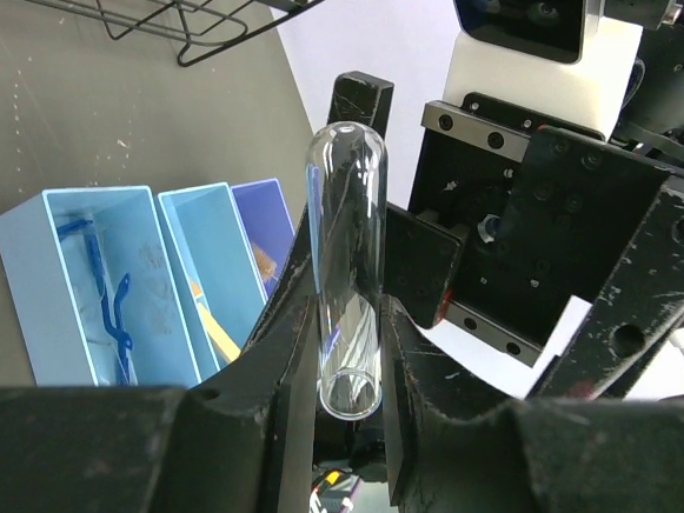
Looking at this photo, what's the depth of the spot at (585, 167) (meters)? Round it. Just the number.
0.14
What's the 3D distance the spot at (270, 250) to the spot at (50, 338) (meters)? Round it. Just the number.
0.22
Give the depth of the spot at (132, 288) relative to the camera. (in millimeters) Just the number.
345
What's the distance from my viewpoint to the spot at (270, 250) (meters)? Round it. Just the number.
0.47
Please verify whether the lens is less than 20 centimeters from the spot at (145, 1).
No.
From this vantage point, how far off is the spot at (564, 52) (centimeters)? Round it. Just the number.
14
